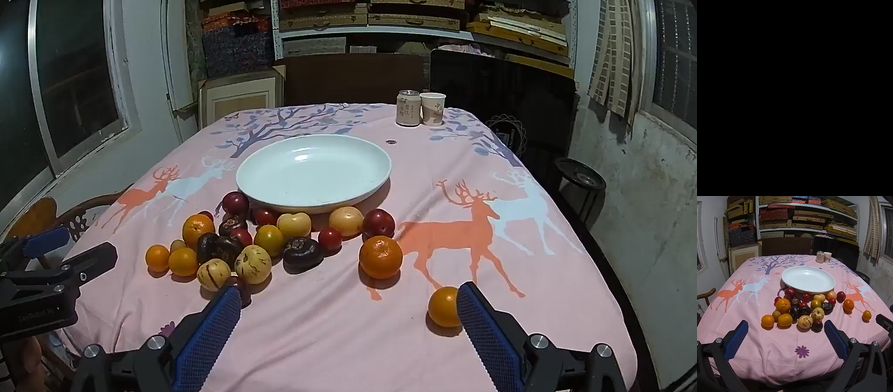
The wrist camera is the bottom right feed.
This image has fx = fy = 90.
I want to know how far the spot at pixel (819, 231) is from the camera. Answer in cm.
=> The spot at pixel (819, 231) sits about 130.7 centimetres away.
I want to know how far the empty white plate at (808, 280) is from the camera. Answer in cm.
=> The empty white plate at (808, 280) sits about 45.0 centimetres away.
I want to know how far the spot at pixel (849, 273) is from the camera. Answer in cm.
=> The spot at pixel (849, 273) sits about 56.8 centimetres away.
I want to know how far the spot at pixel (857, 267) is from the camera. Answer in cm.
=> The spot at pixel (857, 267) sits about 161.2 centimetres away.
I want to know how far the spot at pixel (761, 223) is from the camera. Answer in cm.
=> The spot at pixel (761, 223) sits about 111.1 centimetres away.
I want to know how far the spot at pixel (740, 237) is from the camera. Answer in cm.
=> The spot at pixel (740, 237) sits about 124.5 centimetres away.
